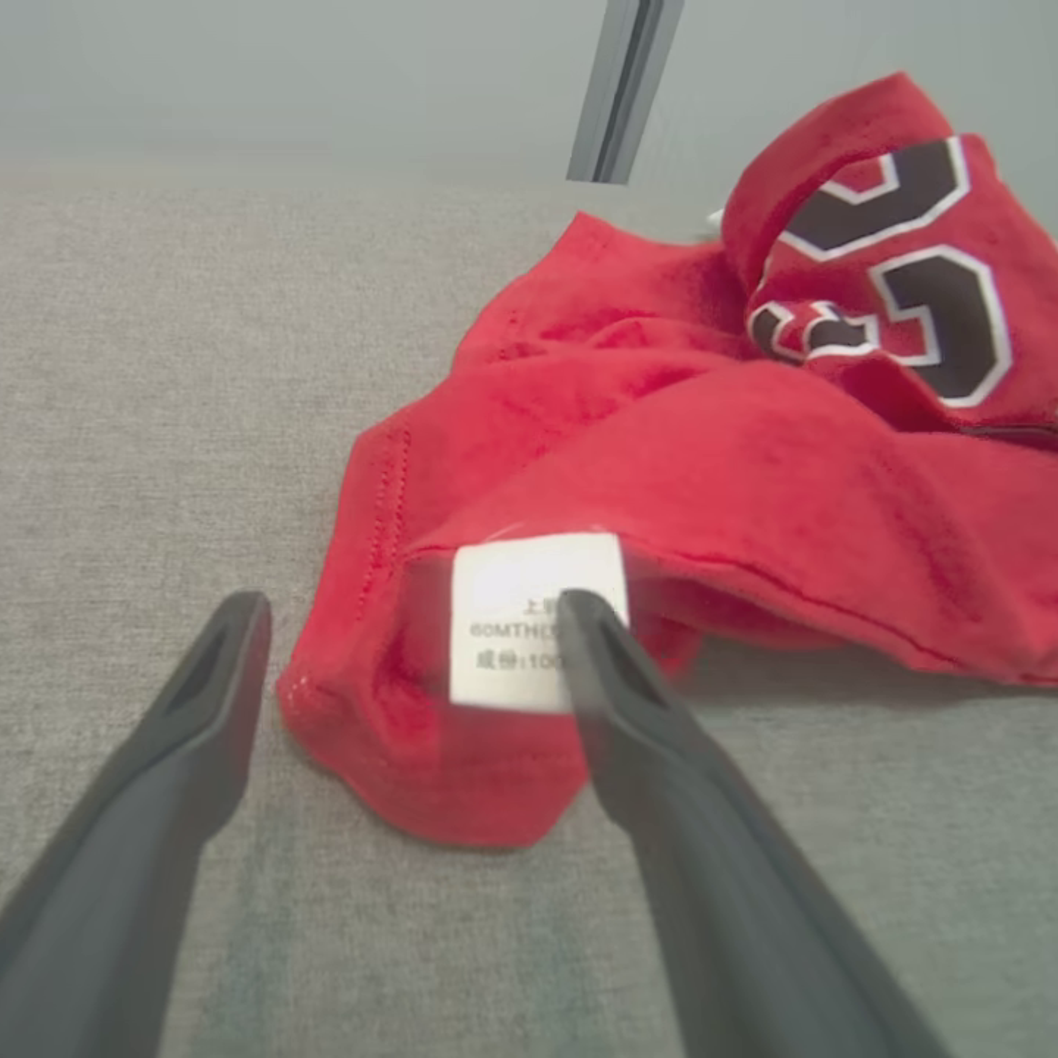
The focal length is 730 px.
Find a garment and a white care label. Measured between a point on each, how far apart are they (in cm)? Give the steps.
Garment: pixel (900, 457), depth ≈ 14.2 cm
White care label: pixel (515, 575), depth ≈ 11.2 cm
Difference across the image ≈ 8.3 cm
Depth difference = 14.2 − 11.2 = 3.0 cm
Distance = √(difference across the image² + depth difference²) = √(8.3² + 3.0²) = 8.8 cm
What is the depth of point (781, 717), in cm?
16.2
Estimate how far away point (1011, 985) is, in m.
0.138
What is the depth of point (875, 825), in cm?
15.1
